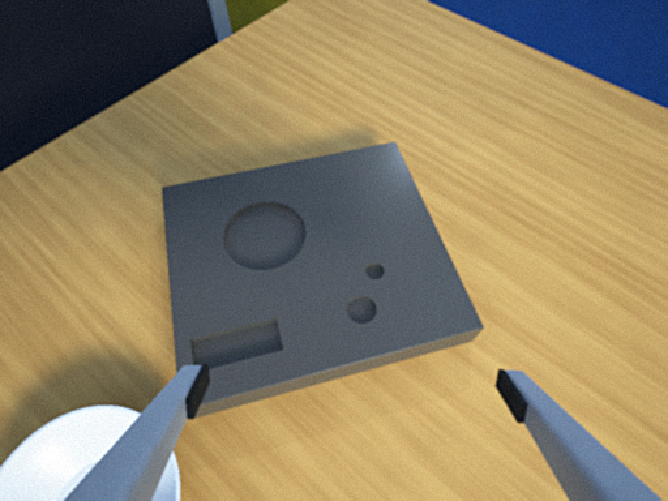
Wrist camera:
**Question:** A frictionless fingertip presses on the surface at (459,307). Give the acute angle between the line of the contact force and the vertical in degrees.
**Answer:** 0

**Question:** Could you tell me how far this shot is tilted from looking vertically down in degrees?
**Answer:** 31

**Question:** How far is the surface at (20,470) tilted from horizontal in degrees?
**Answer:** 50

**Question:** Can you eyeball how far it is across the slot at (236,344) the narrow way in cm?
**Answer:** 2

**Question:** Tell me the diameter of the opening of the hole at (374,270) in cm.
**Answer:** 1

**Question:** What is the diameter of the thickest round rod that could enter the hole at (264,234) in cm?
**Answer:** 5

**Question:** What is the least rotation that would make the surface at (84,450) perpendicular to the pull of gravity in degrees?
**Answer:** 38

